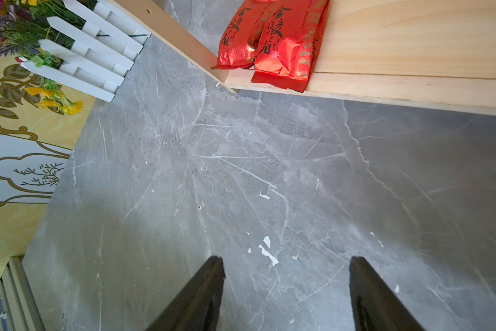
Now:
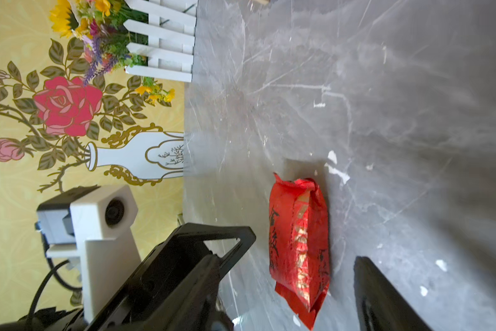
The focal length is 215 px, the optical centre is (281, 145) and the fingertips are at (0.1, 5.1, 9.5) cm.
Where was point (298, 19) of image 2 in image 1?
[260, 123]
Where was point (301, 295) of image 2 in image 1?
out of view
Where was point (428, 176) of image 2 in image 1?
[331, 273]
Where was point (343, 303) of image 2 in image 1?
out of view
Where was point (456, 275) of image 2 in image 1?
out of view
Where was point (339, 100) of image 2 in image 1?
[281, 200]
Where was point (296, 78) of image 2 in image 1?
[249, 166]
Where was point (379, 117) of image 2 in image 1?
[307, 223]
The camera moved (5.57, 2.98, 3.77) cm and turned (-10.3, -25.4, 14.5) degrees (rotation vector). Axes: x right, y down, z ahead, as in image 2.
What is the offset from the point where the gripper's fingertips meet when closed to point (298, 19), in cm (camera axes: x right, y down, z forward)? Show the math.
Match in image 1: (260, 123)
Lens distortion: small, but non-square pixels can throw off triangulation
Depth ≈ 18.7 cm
Right of the camera ≈ 1.4 cm
Down from the camera ≈ -10.2 cm
Offset = (right, down, depth) - fingertips = (1.4, -10.2, 18.7) - (0.1, 5.1, 9.5) = (1.3, -15.3, 9.2) cm
Is that point where the fingertips would close? no
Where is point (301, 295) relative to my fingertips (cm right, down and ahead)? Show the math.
Match in image 1: out of view, so can't triangulate
Depth ≈ 14.8 cm
Right of the camera ≈ 1.4 cm
Down from the camera ≈ 9.7 cm
Offset = (right, down, depth) - fingertips = (1.4, 9.7, 14.8) - (0.1, 5.1, 9.5) = (1.3, 4.6, 5.3) cm
Is that point where the fingertips would close? no
